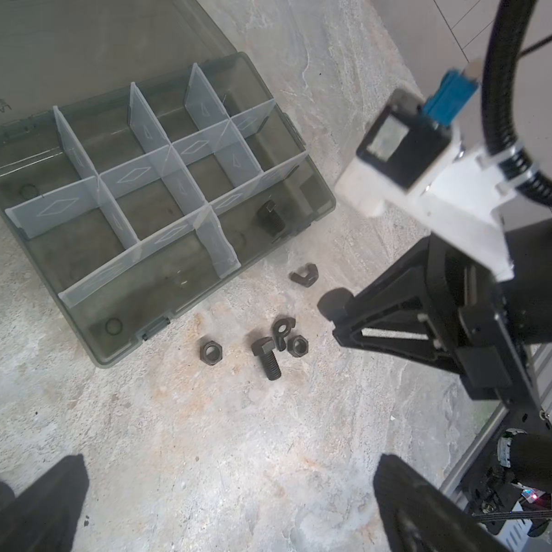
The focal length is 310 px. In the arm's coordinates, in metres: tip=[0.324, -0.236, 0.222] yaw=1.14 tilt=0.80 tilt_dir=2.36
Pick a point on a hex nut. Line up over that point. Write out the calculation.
Hex nut: at (210, 351)
Where the gripper would land: (149, 415)
Error right in the picture ≈ 0.057 m
Error up in the picture ≈ 0.056 m
Picture right, in the arm's axes = (cos(yaw), sin(yaw)) = (cos(1.14), sin(1.14)) = (0.418, 0.909)
Picture up, in the arm's axes = (-sin(yaw), cos(yaw)) = (-0.909, 0.418)
Move = error right × picture right + error up × picture up = 0.057 × (0.418, 0.909) + 0.056 × (-0.909, 0.418) = (-0.027, 0.075) m
New position = tip + move = (0.324, -0.236) + (-0.027, 0.075) = (0.297, -0.161) m
Distance to move = √((-0.027)² + 0.075²) = 0.080 m
Lined up to begin with (within 0.02 m)? 0.080 ≥ 0.02, so no
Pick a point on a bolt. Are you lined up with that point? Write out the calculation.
Bolt: at (262, 347)
Where the gripper would land: (149, 415)
Error right in the picture ≈ 0.106 m
Error up in the picture ≈ 0.059 m
Picture right, in the arm's axes = (cos(yaw), sin(yaw)) = (cos(1.14), sin(1.14)) = (0.418, 0.909)
Picture up, in the arm's axes = (-sin(yaw), cos(yaw)) = (-0.909, 0.418)
Move = error right × picture right + error up × picture up = 0.106 × (0.418, 0.909) + 0.059 × (-0.909, 0.418) = (-0.009, 0.121) m
New position = tip + move = (0.324, -0.236) + (-0.009, 0.121) = (0.315, -0.115) m
Distance to move = √((-0.009)² + 0.121²) = 0.121 m
Lined up (within 0.02 m)? 0.121 ≥ 0.02, so no
